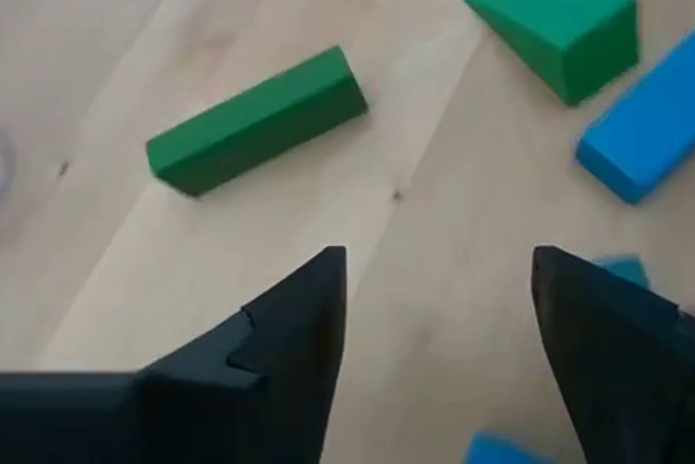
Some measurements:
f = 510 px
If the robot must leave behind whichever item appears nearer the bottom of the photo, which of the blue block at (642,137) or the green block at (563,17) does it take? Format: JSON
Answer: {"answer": "the green block"}
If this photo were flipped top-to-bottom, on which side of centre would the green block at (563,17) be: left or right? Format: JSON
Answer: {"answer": "right"}
